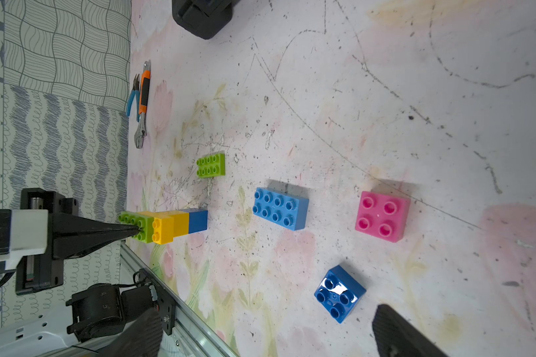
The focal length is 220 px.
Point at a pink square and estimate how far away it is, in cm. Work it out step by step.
Pixel: (381, 216)
Edges: (378, 237), (386, 195)
Size in the image = √((386 - 378)² + (237 - 195)²) = 43 px
Real size ≈ 3.1 cm
Depth = focal length × real size / size in the image = 220 × 3.1 / 43 = 15.9 cm
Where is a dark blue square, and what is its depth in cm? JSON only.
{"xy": [340, 294], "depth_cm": 19.7}
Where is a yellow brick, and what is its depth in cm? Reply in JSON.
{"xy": [167, 226], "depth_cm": 30.5}
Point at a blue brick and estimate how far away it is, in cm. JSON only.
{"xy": [198, 220], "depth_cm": 35.9}
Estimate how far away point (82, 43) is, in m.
0.614
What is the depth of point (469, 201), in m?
0.152
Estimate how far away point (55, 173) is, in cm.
60.2
